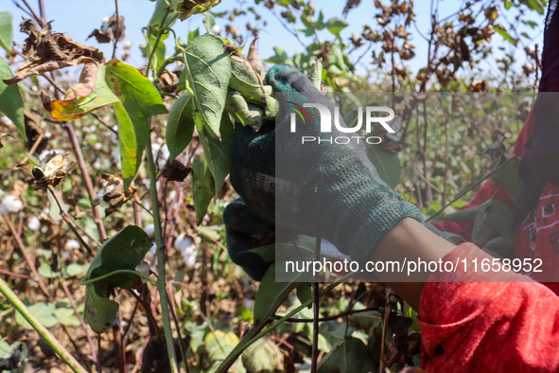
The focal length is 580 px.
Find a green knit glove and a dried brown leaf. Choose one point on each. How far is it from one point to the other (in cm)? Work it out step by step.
Green knit glove: at (312, 176), depth ≈ 48.7 cm
Dried brown leaf: at (51, 52), depth ≈ 45.0 cm
Offset in the image plane ≈ 22.7 cm
Depth offset = 48.7 - 45.0 = 3.7 cm
Distance = √(offset in the image plane² + depth offset²) = √(22.7² + 3.7²) = 23.0 cm
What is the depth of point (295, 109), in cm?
49.2
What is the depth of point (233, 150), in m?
0.50
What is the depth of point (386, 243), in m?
0.45
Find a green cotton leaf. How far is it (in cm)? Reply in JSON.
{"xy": [132, 113], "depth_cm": 48.0}
